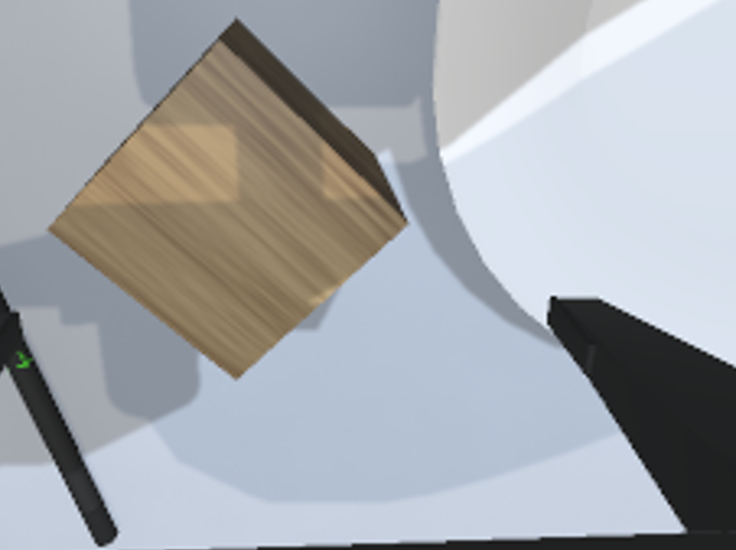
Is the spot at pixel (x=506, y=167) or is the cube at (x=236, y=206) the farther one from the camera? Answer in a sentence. The spot at pixel (x=506, y=167) sits farther back.
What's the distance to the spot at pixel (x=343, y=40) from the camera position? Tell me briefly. 16.0 cm from the camera.
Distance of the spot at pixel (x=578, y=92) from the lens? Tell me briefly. Estimated at 16.7 cm.
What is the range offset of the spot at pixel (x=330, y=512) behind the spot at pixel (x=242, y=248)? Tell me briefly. 9.1 cm.
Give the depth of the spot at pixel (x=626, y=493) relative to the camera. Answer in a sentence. I'd say 22.9 cm.
